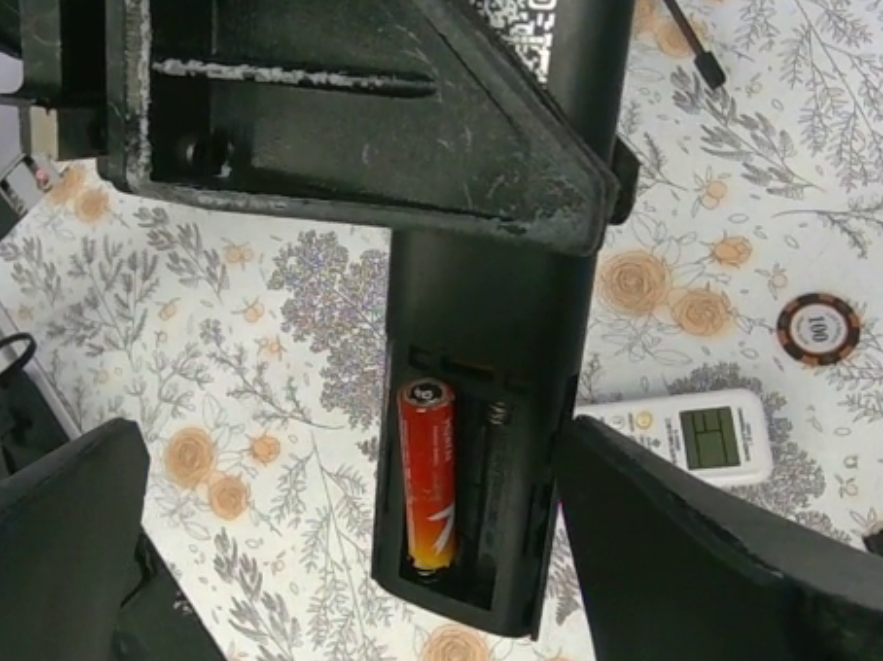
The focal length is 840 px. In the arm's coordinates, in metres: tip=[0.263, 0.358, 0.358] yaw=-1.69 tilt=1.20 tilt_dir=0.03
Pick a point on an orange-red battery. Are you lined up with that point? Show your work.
Orange-red battery: at (423, 397)
Going straight down, the gripper lands at: (397, 455)
Gap right in the picture ≈ 0.009 m
Gap up in the picture ≈ 0.008 m
Picture right, in the arm's axes = (cos(yaw), sin(yaw)) = (cos(-1.69), sin(-1.69)) = (-0.119, -0.993)
Picture up, in the arm's axes = (-sin(yaw), cos(yaw)) = (0.993, -0.119)
Move = gap right * picture right + gap up * picture up = 0.009 * (-0.119, -0.993) + 0.008 * (0.993, -0.119) = (0.007, -0.010) m
Target = tip + move = (0.263, 0.358) + (0.007, -0.010) = (0.270, 0.348) m
Distance to move = sqrt(0.007^2 + (-0.010)^2) = 0.012 m
Lined up (within 0.02 m)? 0.012 < 0.02, so yes
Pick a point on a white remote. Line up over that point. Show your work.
White remote: at (705, 432)
Going straight down, the gripper lands at: (397, 455)
Gap right in the picture ≈ 0.068 m
Gap up in the picture ≈ 0.051 m
Picture right, in the arm's axes = (cos(yaw), sin(yaw)) = (cos(-1.69), sin(-1.69)) = (-0.119, -0.993)
Picture up, in the arm's axes = (-sin(yaw), cos(yaw)) = (0.993, -0.119)
Move = gap right * picture right + gap up * picture up = 0.068 * (-0.119, -0.993) + 0.051 * (0.993, -0.119) = (0.043, -0.074) m
Target = tip + move = (0.263, 0.358) + (0.043, -0.074) = (0.306, 0.284) m
Distance to move = sqrt(0.043^2 + (-0.074)^2) = 0.086 m
Lined up before moving (within 0.02 m)? 0.086 >= 0.02, so no
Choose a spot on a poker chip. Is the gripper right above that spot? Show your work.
Poker chip: at (817, 325)
Going straight down, the gripper lands at: (397, 455)
Gap right in the picture ≈ 0.132 m
Gap up in the picture ≈ 0.106 m
Picture right, in the arm's axes = (cos(yaw), sin(yaw)) = (cos(-1.69), sin(-1.69)) = (-0.119, -0.993)
Picture up, in the arm's axes = (-sin(yaw), cos(yaw)) = (0.993, -0.119)
Move = gap right * picture right + gap up * picture up = 0.132 * (-0.119, -0.993) + 0.106 * (0.993, -0.119) = (0.090, -0.144) m
Target = tip + move = (0.263, 0.358) + (0.090, -0.144) = (0.353, 0.214) m
Distance to move = sqrt(0.090^2 + (-0.144)^2) = 0.170 m
Lined up (within 0.02 m)? 0.170 >= 0.02, so no
